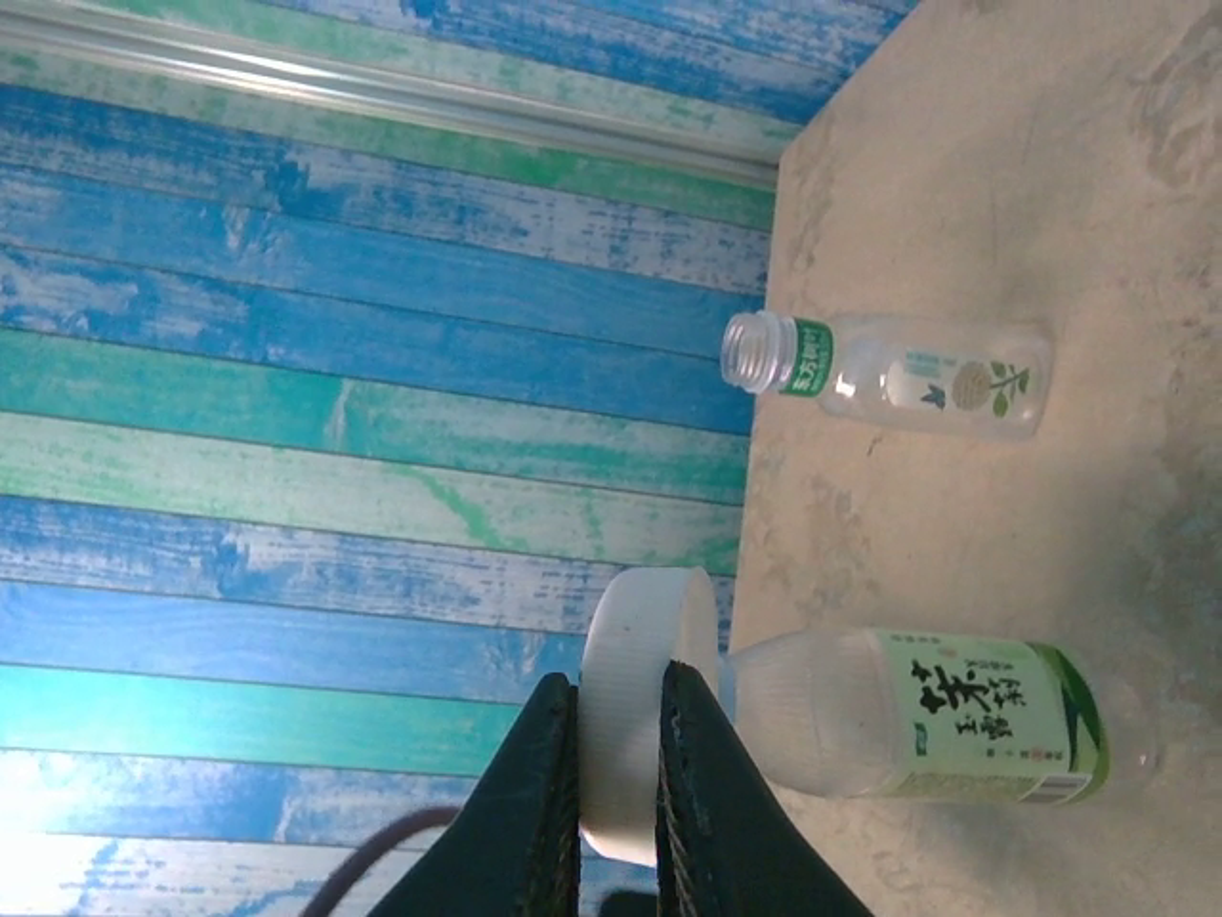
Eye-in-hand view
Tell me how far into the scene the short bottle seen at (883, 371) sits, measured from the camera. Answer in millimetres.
363 millimetres.
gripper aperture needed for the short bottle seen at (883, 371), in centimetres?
5.4 centimetres.
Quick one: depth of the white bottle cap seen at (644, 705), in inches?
3.5 inches.
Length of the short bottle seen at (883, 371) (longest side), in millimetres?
167 millimetres.
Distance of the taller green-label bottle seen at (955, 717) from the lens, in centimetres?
27.6 centimetres.
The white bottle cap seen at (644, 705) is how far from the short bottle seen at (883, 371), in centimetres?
31.0 centimetres.
